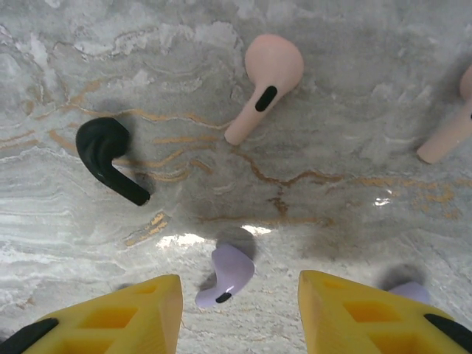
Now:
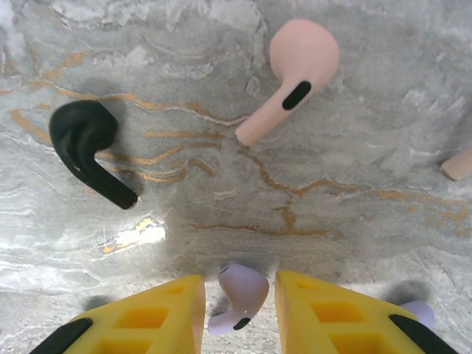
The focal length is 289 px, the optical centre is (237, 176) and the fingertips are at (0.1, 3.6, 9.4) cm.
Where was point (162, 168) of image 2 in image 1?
[168, 169]
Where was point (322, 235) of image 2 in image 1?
[313, 222]
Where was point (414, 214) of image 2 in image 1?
[398, 199]
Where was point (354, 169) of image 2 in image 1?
[335, 160]
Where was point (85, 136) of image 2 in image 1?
[103, 147]
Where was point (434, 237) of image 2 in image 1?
[421, 220]
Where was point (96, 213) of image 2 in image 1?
[118, 211]
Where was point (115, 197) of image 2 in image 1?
[131, 196]
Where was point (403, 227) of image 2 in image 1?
[389, 212]
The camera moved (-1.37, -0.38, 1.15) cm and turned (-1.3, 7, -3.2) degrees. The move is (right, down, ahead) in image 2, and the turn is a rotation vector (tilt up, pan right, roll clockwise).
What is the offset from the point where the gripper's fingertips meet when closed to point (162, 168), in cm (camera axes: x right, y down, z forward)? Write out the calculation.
In image 1: (168, 169)
Lens distortion: small
With the camera's turn undone = (168, 169) rotated by (1.3, -7, 3.2) degrees = (130, 157)
Disparity in x = 130 - 162 = -32 px
Pixels from centre = 130 - 237 = -107 px
Depth = (focal length * move right - pixels from centre * move ahead) / disparity = (289 * (-1.37) - (-107) * 1.15) / (-32) = (-395.93 - (-123.05)) / (-32) = -272.88 / (-32) = 8.5 cm
Right of the camera = (x - centre x) * depth / focal length = (162 - 237) * 8.5 / 289 = -2.2 cm
Down from the camera = (y - centre y) * depth / focal length = (168 - 176) * 8.5 / 289 = -0.2 cm
Offset = (right, down, depth) - fingertips = (-2.2, -0.2, 8.5) - (0.1, 3.6, 9.4) = (-2.3, -3.8, -0.9) cm
Would the fingertips close on that exact spot? no
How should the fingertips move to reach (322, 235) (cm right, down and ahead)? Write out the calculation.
In image 1: (313, 222)
Lens distortion: small
With the camera's turn undone = (313, 222) rotated by (1.3, -7, 3.2) degrees = (274, 217)
Disparity in x = 274 - 322 = -48 px
Pixels from centre = 274 - 237 = 37 px
Depth = (focal length * move right - pixels from centre * move ahead) / disparity = (289 * (-1.37) - 37 * 1.15) / (-48) = (-395.93 - 42.55) / (-48) = -438.48 / (-48) = 9.1 cm
Right of the camera = (x - centre x) * depth / focal length = (322 - 237) * 9.1 / 289 = 2.7 cm
Down from the camera = (y - centre y) * depth / focal length = (235 - 176) * 9.1 / 289 = 1.9 cm
Offset = (right, down, depth) - fingertips = (2.7, 1.9, 9.1) - (0.1, 3.6, 9.4) = (2.6, -1.7, -0.3) cm
Would the fingertips close on that exact spot? maybe
